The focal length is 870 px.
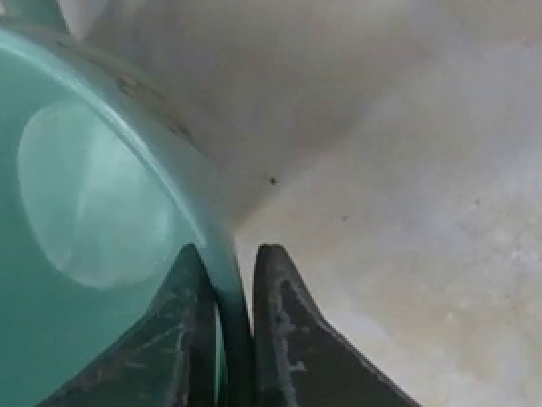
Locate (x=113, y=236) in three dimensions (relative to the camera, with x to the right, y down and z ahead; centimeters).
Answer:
(-3.2, 0.7, 18.0)

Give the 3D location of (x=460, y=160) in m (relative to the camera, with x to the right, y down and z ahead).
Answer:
(0.035, -0.008, 0.162)

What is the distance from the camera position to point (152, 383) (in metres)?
0.088

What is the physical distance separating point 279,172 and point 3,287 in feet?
0.195

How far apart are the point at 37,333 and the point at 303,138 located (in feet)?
0.215

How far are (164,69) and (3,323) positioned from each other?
5.9 cm

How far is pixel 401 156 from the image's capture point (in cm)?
16.5

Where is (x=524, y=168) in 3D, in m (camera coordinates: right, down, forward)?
(0.046, -0.007, 0.160)

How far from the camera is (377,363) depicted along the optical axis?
0.617 ft

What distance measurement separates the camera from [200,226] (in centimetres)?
11.9

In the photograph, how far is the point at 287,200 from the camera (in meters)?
0.177

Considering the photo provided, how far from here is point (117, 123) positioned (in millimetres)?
114

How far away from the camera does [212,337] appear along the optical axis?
10.9 cm

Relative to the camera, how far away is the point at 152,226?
0.178 m

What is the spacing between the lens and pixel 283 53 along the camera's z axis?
16.3 centimetres

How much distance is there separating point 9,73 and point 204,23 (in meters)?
0.037
